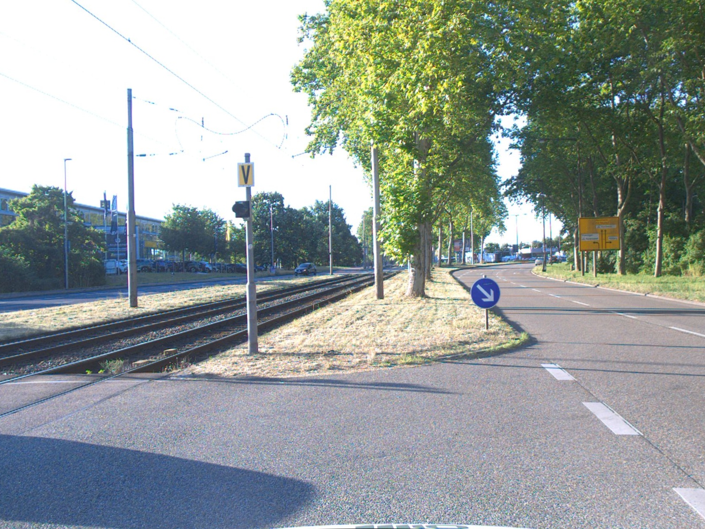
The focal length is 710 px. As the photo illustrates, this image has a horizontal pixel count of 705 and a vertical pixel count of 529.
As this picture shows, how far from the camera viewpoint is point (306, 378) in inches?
376

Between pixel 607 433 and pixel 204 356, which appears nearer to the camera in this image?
pixel 607 433

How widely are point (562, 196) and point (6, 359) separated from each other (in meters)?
71.8

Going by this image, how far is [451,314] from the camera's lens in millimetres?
18437

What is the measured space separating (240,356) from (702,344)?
829cm

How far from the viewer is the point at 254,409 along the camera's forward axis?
753cm

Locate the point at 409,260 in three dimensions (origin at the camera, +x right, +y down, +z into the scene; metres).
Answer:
(2.03, -0.14, 25.11)

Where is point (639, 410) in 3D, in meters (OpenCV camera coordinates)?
(2.91, 1.41, 7.15)

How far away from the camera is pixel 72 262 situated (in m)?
59.9

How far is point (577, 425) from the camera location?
6583 mm

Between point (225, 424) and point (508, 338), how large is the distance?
7.41m

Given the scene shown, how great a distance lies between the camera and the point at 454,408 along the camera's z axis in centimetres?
739

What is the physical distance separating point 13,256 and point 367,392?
55938 millimetres

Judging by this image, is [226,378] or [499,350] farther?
[499,350]

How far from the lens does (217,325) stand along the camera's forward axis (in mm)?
20342

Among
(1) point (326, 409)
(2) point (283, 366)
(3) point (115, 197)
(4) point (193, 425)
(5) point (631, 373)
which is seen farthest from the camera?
(3) point (115, 197)

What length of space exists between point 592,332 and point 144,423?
11.1 metres

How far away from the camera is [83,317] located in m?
22.9

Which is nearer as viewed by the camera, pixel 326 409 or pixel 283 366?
pixel 326 409

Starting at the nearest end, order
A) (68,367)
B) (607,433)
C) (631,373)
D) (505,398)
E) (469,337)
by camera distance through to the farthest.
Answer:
(607,433) → (505,398) → (631,373) → (68,367) → (469,337)

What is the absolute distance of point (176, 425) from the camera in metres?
6.95

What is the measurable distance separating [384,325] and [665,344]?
6281 millimetres

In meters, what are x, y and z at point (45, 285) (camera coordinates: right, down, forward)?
(-23.86, 1.54, 56.06)
